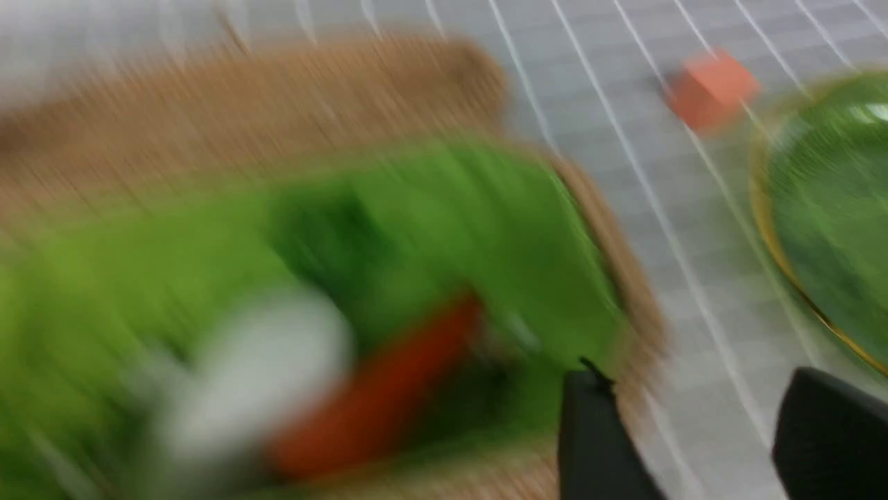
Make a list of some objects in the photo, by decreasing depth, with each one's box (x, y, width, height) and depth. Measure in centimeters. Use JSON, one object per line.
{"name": "green plate", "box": [751, 72, 137, 303], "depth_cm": 39.3}
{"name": "orange block", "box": [669, 49, 90, 82], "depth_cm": 39.0}
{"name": "wicker basket", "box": [0, 35, 662, 464], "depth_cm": 38.6}

